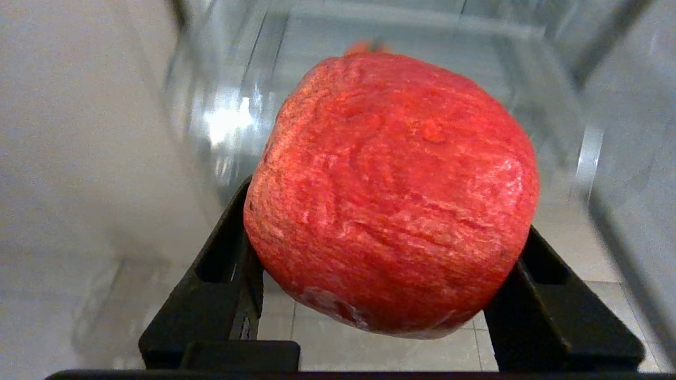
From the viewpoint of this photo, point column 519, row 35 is 564 millimeters away.
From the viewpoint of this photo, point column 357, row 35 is 542 millimeters away.
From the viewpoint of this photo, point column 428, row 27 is 573 millimeters away.
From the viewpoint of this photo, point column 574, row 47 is 533 millimeters away.
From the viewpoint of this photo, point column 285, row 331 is 999 millimeters away.
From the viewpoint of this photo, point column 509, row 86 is 505 millimeters away.
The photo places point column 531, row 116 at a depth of 471 millimeters.
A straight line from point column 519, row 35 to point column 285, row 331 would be 924 millimeters long.
